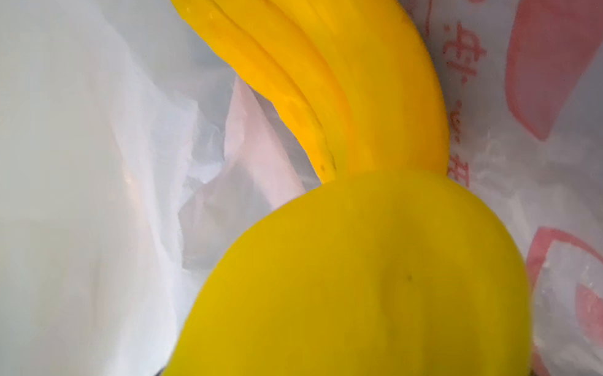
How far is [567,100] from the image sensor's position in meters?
0.110

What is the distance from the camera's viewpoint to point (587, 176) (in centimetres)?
11.1

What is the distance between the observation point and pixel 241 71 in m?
0.161

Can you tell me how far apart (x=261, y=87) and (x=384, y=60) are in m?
0.058

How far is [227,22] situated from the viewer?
0.153 metres

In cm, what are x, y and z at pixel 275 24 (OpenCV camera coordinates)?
(-0.8, -5.1, 13.6)

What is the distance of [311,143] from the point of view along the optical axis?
147mm

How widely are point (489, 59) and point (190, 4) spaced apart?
0.113 meters

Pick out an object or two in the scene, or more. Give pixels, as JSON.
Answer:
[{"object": "lemon", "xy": [341, 345]}]

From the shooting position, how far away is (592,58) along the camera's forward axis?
0.100 metres

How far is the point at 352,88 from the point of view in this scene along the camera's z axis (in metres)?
0.118

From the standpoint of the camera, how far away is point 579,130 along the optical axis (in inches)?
4.32

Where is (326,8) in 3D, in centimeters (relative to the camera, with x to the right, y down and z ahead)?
(0.8, -5.0, 12.1)
